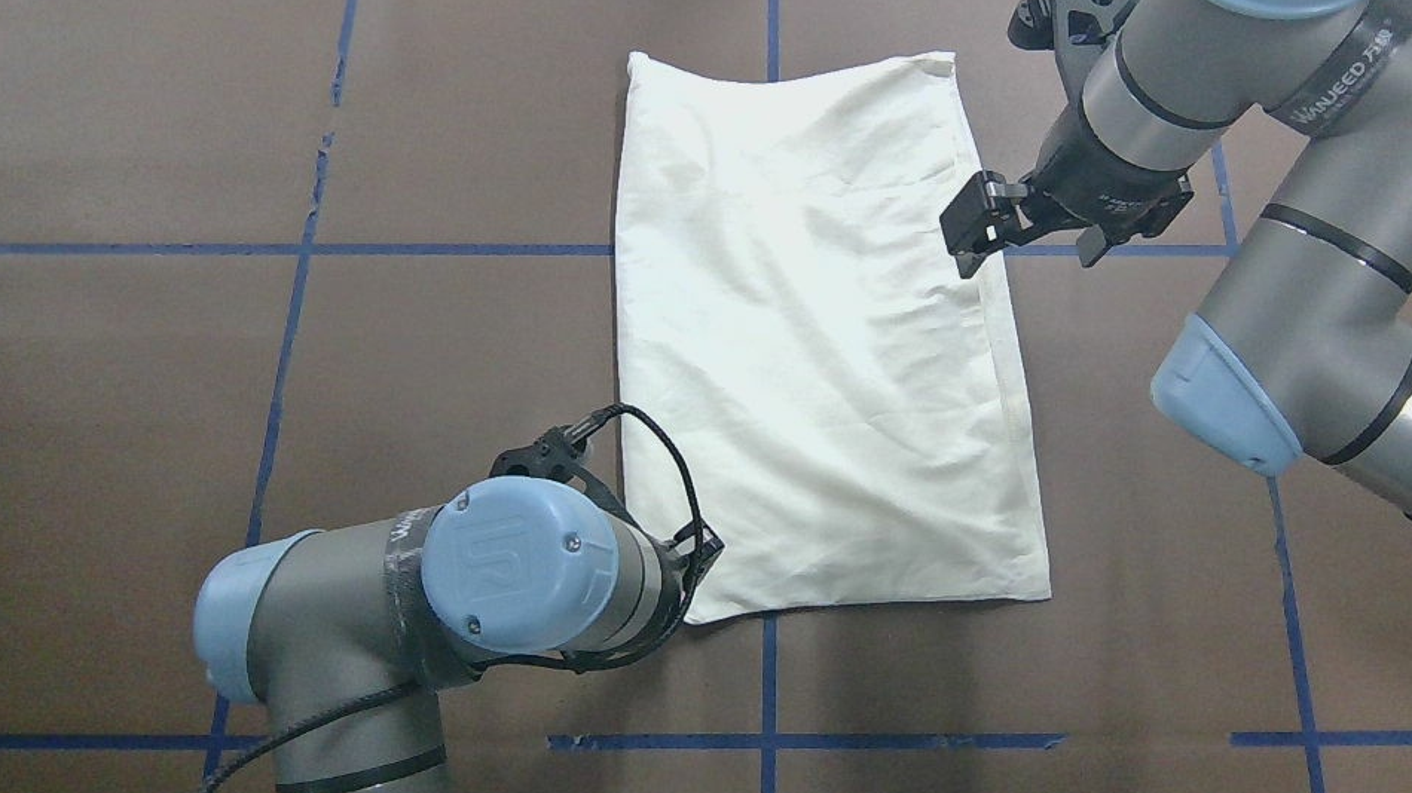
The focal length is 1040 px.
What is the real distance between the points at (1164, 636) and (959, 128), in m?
0.464
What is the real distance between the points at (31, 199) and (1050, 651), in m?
0.937
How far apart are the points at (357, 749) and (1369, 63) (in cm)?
53.2
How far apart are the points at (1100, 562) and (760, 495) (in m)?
0.268
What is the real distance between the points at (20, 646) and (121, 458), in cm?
15.2
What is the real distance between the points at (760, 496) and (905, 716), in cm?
19.5
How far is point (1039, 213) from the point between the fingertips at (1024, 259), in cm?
9.2
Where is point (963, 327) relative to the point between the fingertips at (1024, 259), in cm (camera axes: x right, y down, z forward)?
-2.0, 4.1, 14.2
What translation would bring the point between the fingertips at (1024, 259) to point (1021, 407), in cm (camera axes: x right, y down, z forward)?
2.3, 10.7, 11.7
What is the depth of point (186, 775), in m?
0.742
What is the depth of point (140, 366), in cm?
85.4
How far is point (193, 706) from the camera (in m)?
0.760
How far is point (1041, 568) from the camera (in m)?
0.798
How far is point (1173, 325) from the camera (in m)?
0.881
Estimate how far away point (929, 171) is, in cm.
91.0
